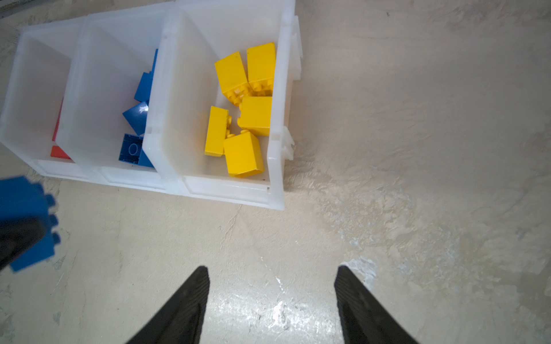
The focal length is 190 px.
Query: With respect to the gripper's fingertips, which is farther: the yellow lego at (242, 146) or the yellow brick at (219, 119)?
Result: the yellow brick
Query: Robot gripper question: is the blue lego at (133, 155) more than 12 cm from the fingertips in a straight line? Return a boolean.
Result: true
